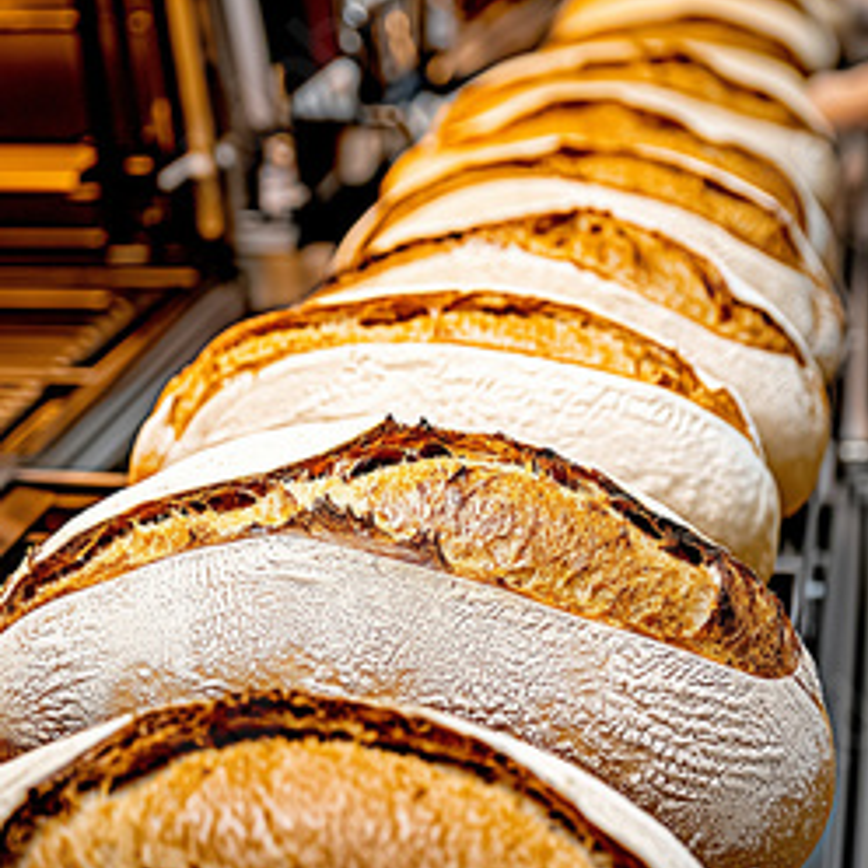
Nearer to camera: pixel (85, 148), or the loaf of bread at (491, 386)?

the loaf of bread at (491, 386)

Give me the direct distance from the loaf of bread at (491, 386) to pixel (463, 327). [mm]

around 66 millimeters

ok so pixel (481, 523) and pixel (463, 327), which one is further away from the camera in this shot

pixel (463, 327)

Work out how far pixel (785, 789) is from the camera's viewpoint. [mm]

around 991 millimeters

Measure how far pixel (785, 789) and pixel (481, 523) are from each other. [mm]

around 167 millimeters

